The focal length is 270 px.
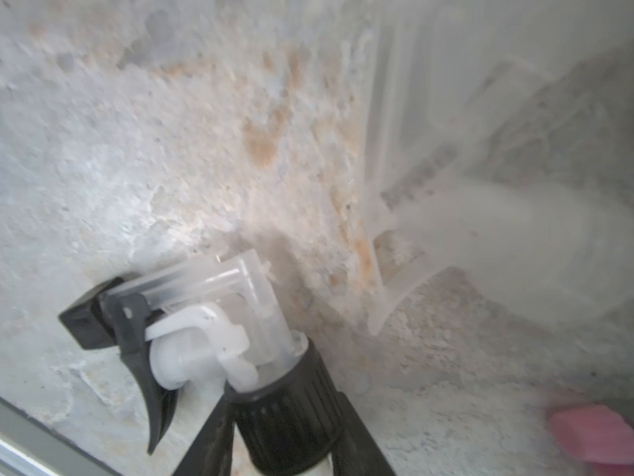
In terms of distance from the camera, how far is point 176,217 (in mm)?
81

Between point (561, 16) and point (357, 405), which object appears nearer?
point (561, 16)

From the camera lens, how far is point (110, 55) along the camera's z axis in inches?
2.80

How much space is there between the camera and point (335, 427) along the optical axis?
75 millimetres

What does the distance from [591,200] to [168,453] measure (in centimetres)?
17.0

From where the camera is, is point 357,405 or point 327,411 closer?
point 327,411

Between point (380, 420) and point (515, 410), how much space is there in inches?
1.93

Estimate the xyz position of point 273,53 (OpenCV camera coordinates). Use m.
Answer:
(-0.013, -0.047, 0.075)

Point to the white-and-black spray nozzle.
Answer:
(201, 326)

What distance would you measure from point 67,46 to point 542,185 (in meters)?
0.143

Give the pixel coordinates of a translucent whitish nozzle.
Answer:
(491,246)

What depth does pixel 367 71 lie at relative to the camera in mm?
78

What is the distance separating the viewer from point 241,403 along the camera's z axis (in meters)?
0.070

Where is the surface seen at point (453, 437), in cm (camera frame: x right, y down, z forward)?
(5.2, 7.2, 10.6)

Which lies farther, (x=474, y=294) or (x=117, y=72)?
(x=474, y=294)

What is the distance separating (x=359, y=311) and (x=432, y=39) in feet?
0.240

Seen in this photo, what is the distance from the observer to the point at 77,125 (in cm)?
7.4

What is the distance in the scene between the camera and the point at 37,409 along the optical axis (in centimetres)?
9.1

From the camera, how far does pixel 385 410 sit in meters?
0.102
